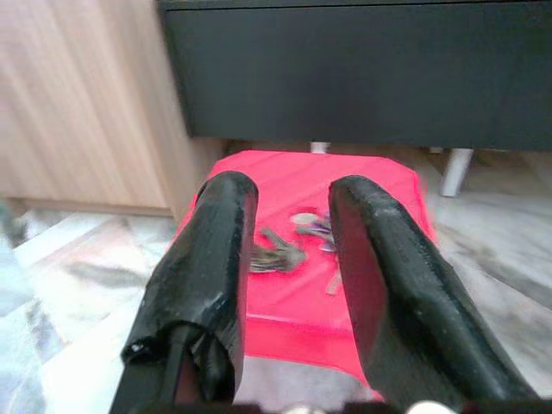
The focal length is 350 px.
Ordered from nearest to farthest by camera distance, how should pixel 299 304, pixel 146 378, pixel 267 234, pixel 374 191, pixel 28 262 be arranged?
pixel 146 378 < pixel 374 191 < pixel 299 304 < pixel 267 234 < pixel 28 262

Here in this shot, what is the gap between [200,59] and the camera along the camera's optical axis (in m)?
0.850

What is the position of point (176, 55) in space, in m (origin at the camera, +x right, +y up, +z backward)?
(-0.243, 0.352, -0.852)

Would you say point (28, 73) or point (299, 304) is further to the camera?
point (28, 73)

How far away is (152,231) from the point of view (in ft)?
3.344

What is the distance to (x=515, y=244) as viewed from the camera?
90.2cm

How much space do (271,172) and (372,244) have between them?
1.245 feet

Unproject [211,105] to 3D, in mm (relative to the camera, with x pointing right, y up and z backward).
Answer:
(-169, 249, -920)

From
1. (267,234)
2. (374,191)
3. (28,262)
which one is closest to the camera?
(374,191)

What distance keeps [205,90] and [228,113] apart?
8.2cm

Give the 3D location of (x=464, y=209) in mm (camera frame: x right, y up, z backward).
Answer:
(549, -26, -1020)

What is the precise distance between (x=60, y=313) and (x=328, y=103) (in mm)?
816

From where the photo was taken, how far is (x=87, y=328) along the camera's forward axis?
2.590ft

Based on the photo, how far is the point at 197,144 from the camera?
1.052 metres

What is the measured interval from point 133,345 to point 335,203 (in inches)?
2.34

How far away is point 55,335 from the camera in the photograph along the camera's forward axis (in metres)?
0.779

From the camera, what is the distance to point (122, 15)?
2.270 ft

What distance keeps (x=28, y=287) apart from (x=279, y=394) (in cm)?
69.3

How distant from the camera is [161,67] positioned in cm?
83.8

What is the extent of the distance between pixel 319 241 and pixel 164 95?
673 mm

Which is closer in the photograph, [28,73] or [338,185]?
[338,185]

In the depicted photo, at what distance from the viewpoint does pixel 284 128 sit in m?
0.925

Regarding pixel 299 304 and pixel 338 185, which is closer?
pixel 338 185
